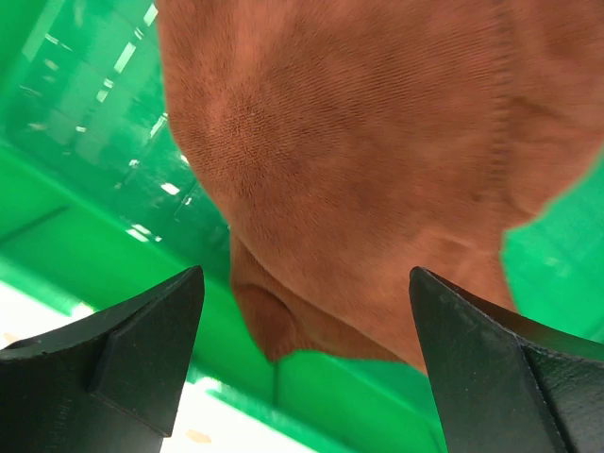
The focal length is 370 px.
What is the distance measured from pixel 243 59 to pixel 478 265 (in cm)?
14.8

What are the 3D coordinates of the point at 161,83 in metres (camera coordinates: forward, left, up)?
(0.161, 0.065, 0.065)

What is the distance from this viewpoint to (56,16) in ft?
0.490

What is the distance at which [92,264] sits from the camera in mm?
150

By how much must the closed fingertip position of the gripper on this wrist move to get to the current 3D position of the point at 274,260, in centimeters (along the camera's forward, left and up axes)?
(2.9, 1.5, 0.4)

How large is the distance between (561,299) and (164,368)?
0.218 m

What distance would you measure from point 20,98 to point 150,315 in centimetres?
12.9

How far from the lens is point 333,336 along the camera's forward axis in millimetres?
200

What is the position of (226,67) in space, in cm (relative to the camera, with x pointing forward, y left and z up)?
(14.5, 3.3, 6.5)

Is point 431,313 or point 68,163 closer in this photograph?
point 431,313

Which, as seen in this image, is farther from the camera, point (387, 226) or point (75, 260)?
point (387, 226)

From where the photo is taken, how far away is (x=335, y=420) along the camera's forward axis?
0.586 feet

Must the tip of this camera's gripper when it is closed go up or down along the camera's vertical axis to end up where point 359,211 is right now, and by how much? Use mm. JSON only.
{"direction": "up", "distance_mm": 27}

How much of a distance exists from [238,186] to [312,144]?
0.037 meters

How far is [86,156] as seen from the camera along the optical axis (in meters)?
0.169

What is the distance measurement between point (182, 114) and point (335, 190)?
72 mm

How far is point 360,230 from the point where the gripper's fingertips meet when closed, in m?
0.038

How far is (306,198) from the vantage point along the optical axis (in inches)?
6.52

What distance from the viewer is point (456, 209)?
0.560 ft

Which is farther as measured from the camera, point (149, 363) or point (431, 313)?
point (431, 313)

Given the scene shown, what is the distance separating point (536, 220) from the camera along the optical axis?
0.196 m

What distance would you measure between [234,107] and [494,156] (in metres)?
0.115

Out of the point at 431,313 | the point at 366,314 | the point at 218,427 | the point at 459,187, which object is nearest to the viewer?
the point at 431,313

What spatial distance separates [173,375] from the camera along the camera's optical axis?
0.116 m

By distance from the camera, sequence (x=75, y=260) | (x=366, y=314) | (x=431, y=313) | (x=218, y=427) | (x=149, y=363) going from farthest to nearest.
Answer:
(x=218, y=427) → (x=366, y=314) → (x=75, y=260) → (x=431, y=313) → (x=149, y=363)

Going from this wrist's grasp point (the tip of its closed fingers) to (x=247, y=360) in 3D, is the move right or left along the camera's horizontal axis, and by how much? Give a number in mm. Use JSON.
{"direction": "left", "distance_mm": 27}

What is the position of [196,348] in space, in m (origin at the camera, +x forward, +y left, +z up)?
(0.158, 0.048, -0.050)
